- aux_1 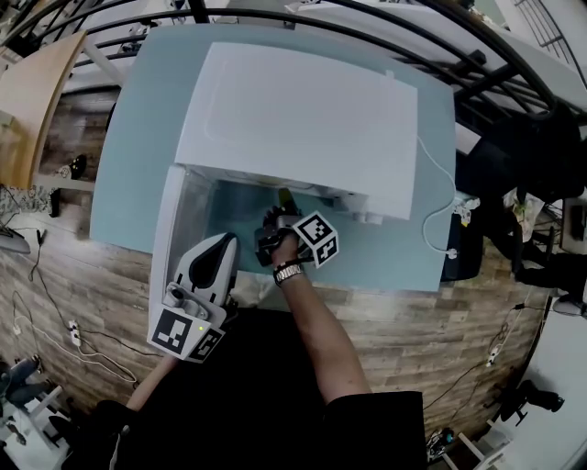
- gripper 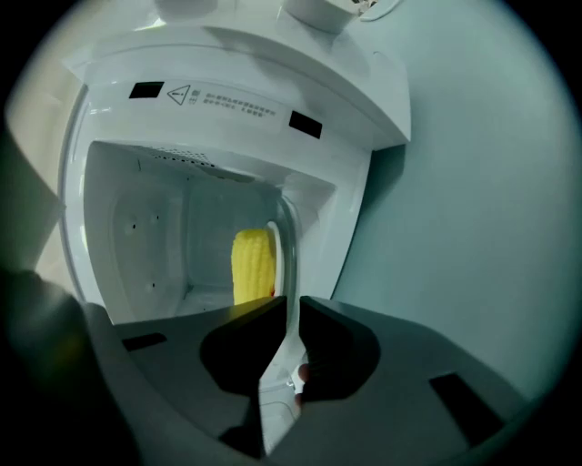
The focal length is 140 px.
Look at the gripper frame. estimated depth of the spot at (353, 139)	8.3 centimetres.
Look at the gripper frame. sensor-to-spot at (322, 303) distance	8.5 centimetres.
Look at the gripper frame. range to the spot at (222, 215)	27.1 centimetres.
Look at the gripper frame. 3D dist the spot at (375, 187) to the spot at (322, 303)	10.5 centimetres.
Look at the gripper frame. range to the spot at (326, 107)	6.4 centimetres.
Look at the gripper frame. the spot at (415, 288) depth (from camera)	7.0 centimetres.
